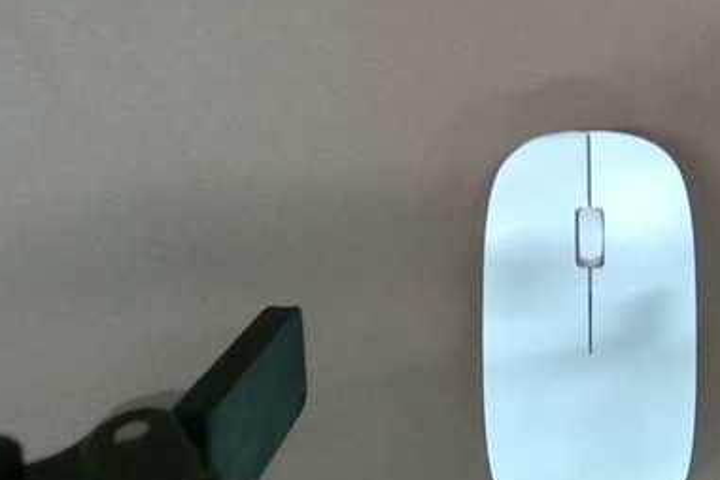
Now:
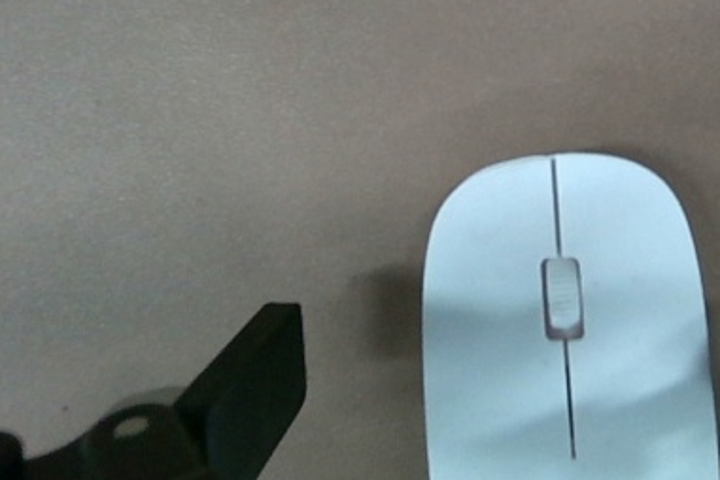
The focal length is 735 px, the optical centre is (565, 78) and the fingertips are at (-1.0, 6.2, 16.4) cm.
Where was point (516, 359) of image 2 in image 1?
[553, 282]
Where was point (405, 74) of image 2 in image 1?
[476, 62]
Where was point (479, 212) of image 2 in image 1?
[530, 170]
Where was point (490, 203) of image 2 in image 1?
[539, 164]
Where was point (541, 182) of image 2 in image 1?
[578, 152]
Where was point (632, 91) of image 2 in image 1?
[650, 86]
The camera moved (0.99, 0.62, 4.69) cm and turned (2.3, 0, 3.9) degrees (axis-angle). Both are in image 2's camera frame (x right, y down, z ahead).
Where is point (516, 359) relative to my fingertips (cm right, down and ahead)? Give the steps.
In image 1: (553, 282)
Lens distortion: small
With the camera's turn undone = (553, 282) rotated by (-2.3, 0, -3.9) degrees = (568, 314)
Shift in x = 568 - 516 = 52 px
Pixels from centre = 568 - 565 = 3 px
Depth = (focal length × move right - pixels from centre × move ahead) / shift = (735 × 0.99 - 3 × 4.69) / 52 = (727.65 - 14.07) / 52 = 713.58 / 52 = 13.7 cm
Right of the camera = (x - centre x) × depth / focal length = (516 - 565) × 13.7 / 735 = -0.9 cm
Down from the camera = (y - centre y) × depth / focal length = (359 - 78) × 13.7 / 735 = 5.2 cm
Offset = (right, down, depth) - fingertips = (-0.9, 5.2, 13.7) - (-1.0, 6.2, 16.4) = (0.1, -1.0, -2.7) cm
Would closing now pinch that exact spot? maybe
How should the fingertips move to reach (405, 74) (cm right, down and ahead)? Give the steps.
In image 1: (476, 62)
Lens distortion: small
With the camera's turn undone = (476, 62) rotated by (-2.3, 0, -3.9) degrees = (476, 98)
Shift in x = 476 - 405 = 71 px
Pixels from centre = 476 - 565 = -89 px
Depth = (focal length × move right - pixels from centre × move ahead) / shift = (735 × 0.99 - (-89) × 4.69) / 71 = (727.65 - (-417.41)) / 71 = 1145.06 / 71 = 16.1 cm
Right of the camera = (x - centre x) × depth / focal length = (405 - 565) × 16.1 / 735 = -3.5 cm
Down from the camera = (y - centre y) × depth / focal length = (74 - 78) × 16.1 / 735 = -0.1 cm
Offset = (right, down, depth) - fingertips = (-3.5, -0.1, 16.1) - (-1.0, 6.2, 16.4) = (-2.5, -6.3, -0.3) cm
Would closing now pinch that exact spot? no
